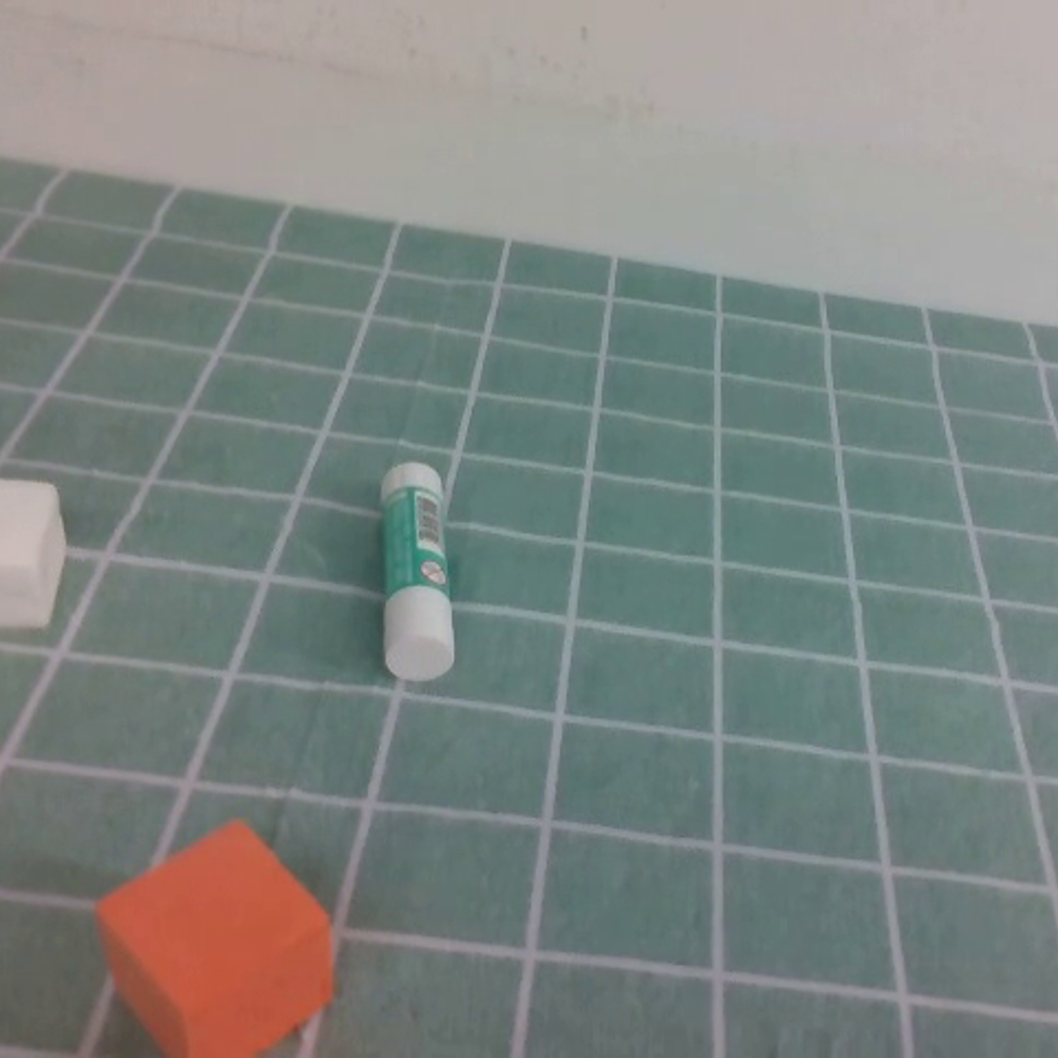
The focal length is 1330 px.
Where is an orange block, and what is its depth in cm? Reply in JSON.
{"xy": [219, 953], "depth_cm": 29.1}
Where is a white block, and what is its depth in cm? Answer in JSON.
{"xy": [14, 534], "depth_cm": 39.0}
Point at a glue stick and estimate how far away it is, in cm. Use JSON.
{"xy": [415, 560], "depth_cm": 42.3}
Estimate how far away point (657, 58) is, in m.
0.579
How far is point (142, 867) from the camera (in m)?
0.347
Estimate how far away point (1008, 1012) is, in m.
0.358
